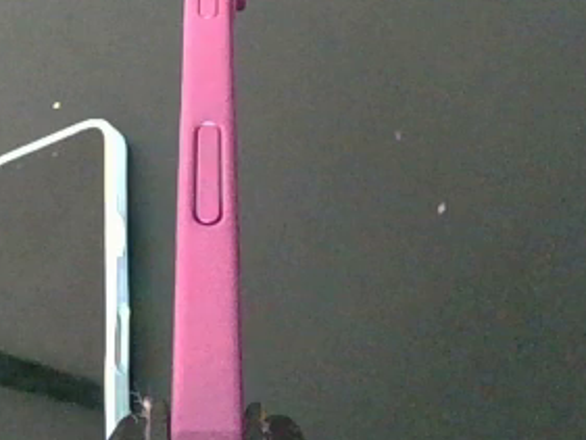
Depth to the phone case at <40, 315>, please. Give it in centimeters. 31.3 cm
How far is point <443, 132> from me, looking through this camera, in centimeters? 27.5 cm
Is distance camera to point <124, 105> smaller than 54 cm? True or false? true
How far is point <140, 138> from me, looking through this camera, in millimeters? 338 mm
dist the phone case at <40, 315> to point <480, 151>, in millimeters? 174 mm
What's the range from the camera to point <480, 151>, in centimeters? 26.6 cm
